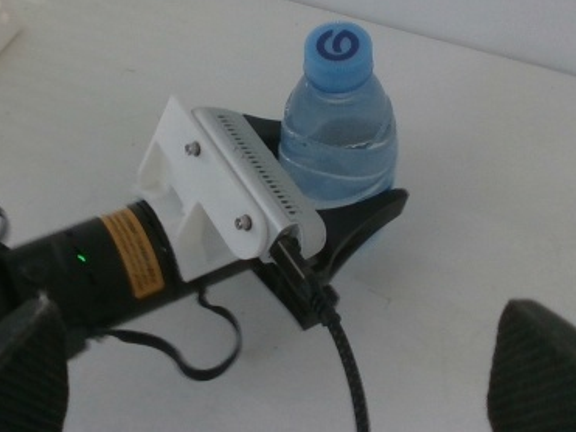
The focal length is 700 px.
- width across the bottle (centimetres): 6
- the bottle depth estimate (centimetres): 34
